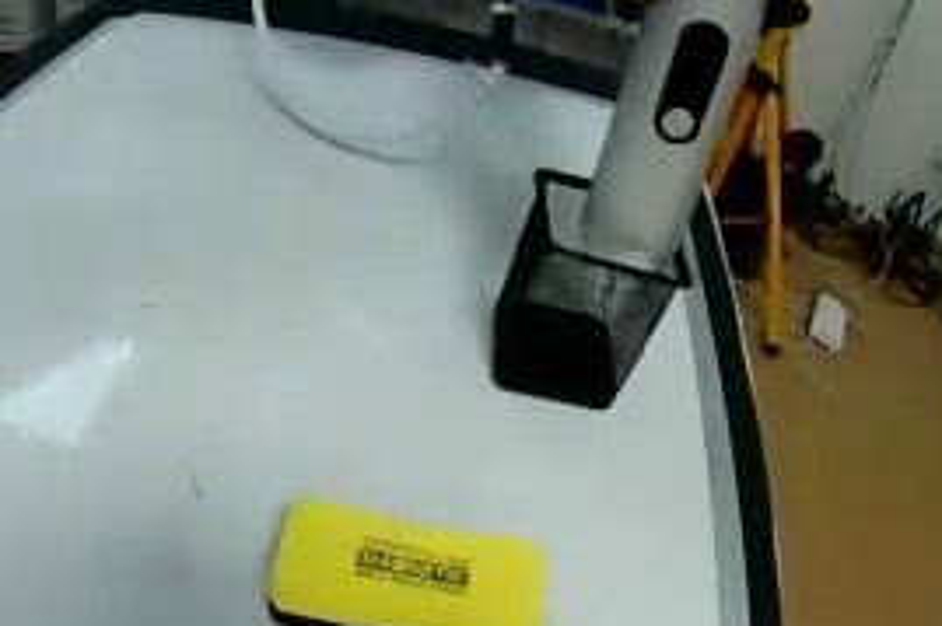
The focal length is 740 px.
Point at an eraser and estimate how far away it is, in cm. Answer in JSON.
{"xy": [407, 585], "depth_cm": 28.4}
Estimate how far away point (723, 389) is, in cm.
42.2
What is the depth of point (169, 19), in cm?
69.9
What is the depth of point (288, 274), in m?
0.441
